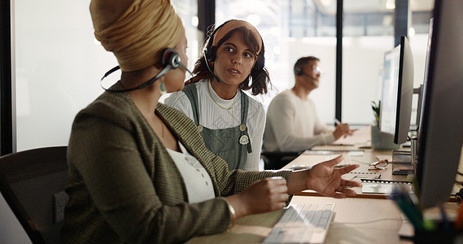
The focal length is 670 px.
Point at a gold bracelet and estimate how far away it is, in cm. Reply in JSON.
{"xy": [231, 213], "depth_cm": 157.4}
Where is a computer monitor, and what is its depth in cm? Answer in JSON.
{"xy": [397, 92], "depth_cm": 220.0}
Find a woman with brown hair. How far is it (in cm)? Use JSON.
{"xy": [227, 94], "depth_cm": 243.0}
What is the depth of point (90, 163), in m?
1.53
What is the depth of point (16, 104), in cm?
241.8
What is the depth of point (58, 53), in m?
2.62
